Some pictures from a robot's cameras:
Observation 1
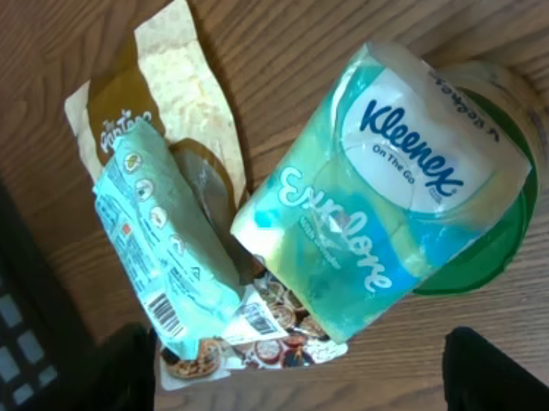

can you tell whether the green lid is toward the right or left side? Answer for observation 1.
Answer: right
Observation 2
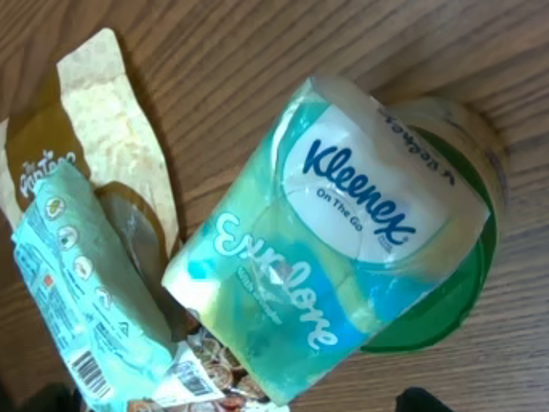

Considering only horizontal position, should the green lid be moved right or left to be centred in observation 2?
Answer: left
